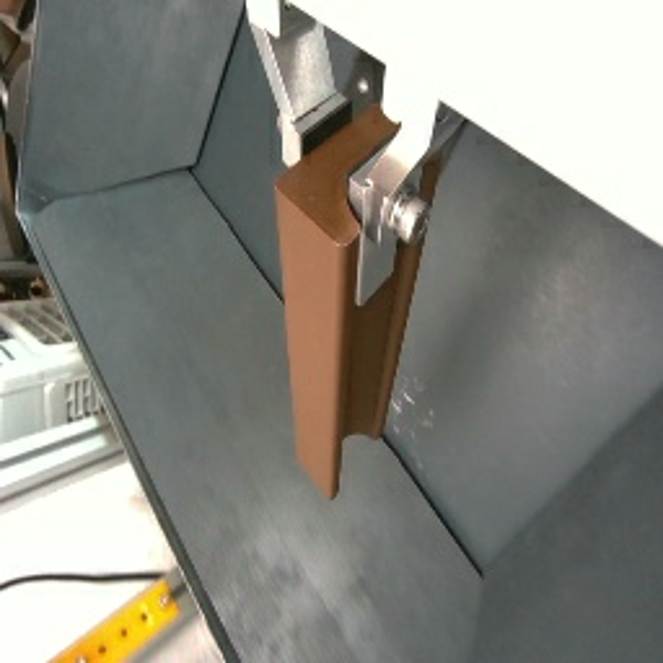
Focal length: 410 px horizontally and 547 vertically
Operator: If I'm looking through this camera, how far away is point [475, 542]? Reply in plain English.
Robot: From the lens, point [475, 542] is about 36.9 centimetres away.
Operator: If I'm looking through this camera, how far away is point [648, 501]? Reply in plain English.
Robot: From the lens, point [648, 501] is about 25.9 centimetres away.
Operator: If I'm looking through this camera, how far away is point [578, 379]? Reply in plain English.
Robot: From the lens, point [578, 379] is about 31.0 centimetres away.
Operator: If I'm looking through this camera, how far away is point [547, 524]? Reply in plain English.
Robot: From the lens, point [547, 524] is about 31.8 centimetres away.
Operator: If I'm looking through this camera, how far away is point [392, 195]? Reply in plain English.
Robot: From the lens, point [392, 195] is about 10.6 centimetres away.
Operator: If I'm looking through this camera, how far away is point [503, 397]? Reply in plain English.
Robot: From the lens, point [503, 397] is about 34.4 centimetres away.
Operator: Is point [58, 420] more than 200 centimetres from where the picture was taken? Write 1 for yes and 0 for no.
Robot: 0
